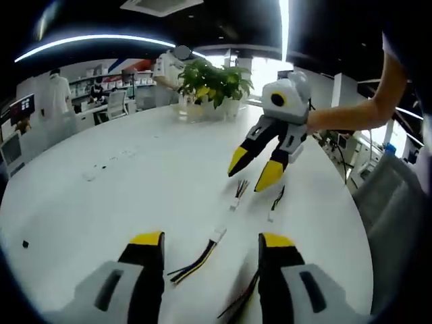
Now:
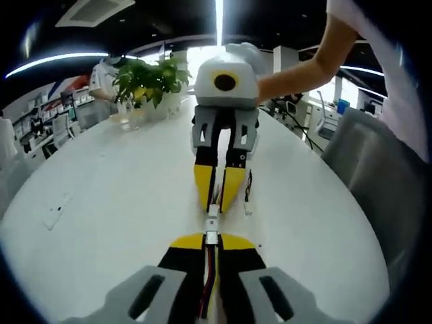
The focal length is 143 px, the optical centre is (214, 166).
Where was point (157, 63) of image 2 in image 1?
[223, 68]
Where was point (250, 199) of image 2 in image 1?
[275, 209]
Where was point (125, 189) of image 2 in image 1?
[172, 169]
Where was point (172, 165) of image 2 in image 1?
[219, 162]
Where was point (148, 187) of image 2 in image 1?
[193, 173]
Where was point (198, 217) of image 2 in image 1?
[228, 209]
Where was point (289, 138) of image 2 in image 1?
[328, 166]
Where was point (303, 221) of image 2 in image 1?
[315, 242]
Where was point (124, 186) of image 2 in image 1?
[171, 166]
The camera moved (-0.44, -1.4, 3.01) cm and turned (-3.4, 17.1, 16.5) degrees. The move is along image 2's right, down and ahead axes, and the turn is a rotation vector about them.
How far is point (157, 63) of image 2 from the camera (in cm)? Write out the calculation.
Same point in image 1: (223, 68)
Lens distortion: too large to triangulate
Depth ≈ 45.3 cm
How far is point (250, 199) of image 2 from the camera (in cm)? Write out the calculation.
Same point in image 1: (275, 209)
Lens distortion: too large to triangulate
Depth ≈ 19.6 cm
